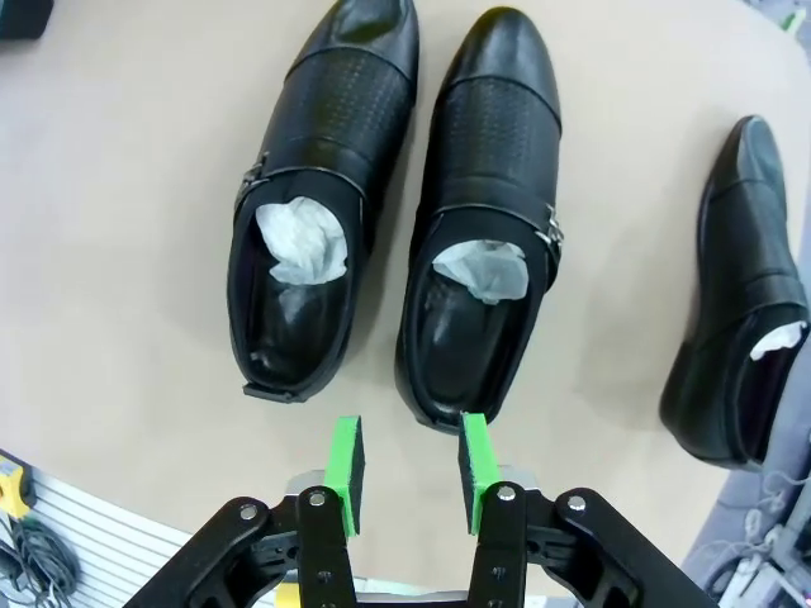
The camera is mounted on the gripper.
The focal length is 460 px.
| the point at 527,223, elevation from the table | 0.091 m |
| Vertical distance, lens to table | 0.314 m |
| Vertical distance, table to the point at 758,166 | 0.038 m |
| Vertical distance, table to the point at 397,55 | 0.039 m |
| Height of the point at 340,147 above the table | 0.078 m |
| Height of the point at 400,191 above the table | 0.000 m |
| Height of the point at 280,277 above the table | 0.062 m |
